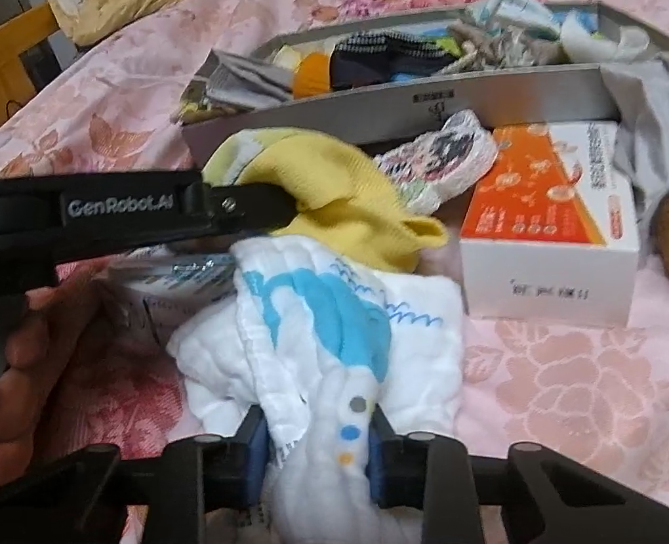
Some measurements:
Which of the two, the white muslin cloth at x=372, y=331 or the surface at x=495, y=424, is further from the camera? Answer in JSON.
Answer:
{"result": "surface at x=495, y=424"}
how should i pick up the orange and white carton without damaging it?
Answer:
grip it gently by opposite sides so the cardboard doesn't get crushed.
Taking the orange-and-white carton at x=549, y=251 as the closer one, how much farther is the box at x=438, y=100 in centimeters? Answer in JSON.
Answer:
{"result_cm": 8.4}
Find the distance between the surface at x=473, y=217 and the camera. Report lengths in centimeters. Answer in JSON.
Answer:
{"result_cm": 20.7}
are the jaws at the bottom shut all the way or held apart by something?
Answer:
held apart, with cloth between them
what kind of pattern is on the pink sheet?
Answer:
flowers and leaves
